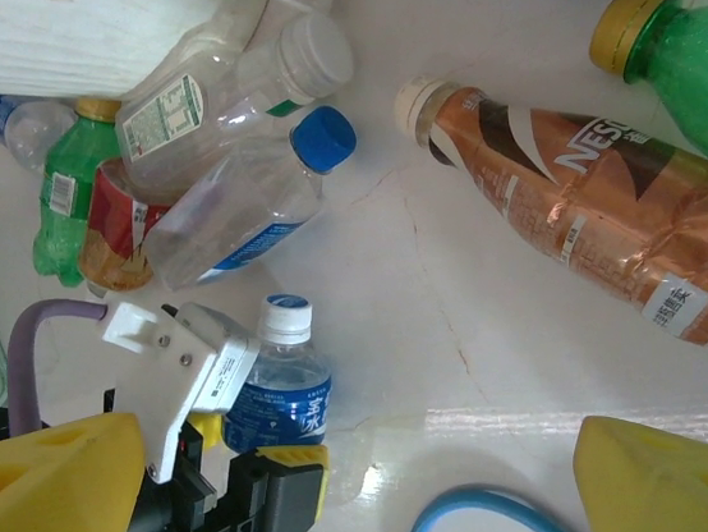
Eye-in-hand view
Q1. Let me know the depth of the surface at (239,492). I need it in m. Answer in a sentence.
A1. From the viewpoint of this photo, the surface at (239,492) is 0.239 m away.

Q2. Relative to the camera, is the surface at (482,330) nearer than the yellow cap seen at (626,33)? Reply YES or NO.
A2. NO

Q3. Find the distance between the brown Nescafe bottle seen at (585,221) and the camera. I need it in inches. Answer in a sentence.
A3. The brown Nescafe bottle seen at (585,221) appears at a camera distance of 6.8 in.

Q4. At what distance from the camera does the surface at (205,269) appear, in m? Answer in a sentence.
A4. The surface at (205,269) has a depth from the camera of 0.312 m.

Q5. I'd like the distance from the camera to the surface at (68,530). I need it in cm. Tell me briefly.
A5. The depth of the surface at (68,530) is 7.3 cm.

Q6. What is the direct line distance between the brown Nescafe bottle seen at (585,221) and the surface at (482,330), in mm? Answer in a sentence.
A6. The estimated distance from the surface at (482,330) to the brown Nescafe bottle seen at (585,221) is 103 mm.

